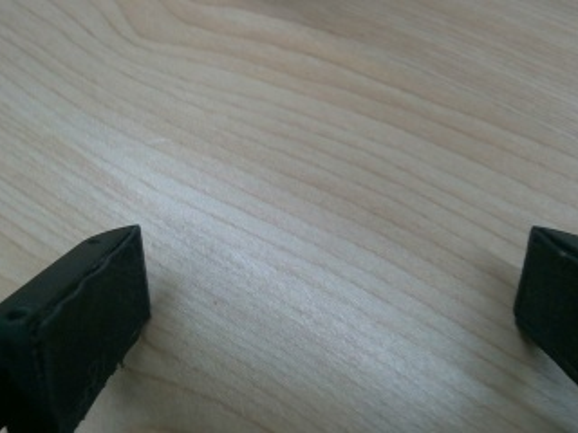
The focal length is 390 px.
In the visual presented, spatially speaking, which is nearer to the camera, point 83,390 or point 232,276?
point 83,390

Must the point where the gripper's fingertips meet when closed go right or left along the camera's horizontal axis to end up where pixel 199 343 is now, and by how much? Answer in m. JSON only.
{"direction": "left", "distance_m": 0.033}

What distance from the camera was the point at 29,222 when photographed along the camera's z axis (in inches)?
4.37

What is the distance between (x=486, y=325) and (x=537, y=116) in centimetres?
6.9

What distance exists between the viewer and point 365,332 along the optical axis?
9.8cm

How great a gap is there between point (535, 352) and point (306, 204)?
0.068m

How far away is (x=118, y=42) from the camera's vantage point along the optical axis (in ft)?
0.455

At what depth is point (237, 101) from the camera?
0.126 meters

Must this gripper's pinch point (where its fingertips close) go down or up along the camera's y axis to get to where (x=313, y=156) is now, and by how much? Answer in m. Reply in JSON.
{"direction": "up", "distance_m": 0.025}

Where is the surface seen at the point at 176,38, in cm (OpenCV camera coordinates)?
(-4.0, -6.3, 13.9)

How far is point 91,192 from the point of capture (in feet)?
0.375

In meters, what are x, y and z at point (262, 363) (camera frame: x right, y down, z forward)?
(-0.006, 0.036, 0.096)

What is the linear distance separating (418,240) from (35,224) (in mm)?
106

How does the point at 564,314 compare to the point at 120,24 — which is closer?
the point at 564,314

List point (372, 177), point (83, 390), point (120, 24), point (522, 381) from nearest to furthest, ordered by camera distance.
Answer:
point (83, 390)
point (522, 381)
point (372, 177)
point (120, 24)

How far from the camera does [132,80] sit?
0.430 ft

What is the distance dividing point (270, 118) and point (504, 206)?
2.89 inches

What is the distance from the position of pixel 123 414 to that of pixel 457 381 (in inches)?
3.12

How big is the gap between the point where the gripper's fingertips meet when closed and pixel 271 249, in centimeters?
1.7

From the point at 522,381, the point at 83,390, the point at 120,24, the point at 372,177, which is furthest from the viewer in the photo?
the point at 120,24

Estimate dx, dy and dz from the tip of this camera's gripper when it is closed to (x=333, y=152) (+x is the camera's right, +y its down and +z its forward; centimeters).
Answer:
(0.3, -2.6, 0.6)

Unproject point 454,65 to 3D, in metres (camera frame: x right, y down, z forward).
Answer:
(0.056, -0.051, 0.131)

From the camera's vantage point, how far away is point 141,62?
13.4 cm

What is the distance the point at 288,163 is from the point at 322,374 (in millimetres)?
59

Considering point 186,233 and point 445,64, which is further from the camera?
point 445,64

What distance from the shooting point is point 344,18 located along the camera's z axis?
0.464ft

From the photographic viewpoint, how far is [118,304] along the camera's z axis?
0.075m
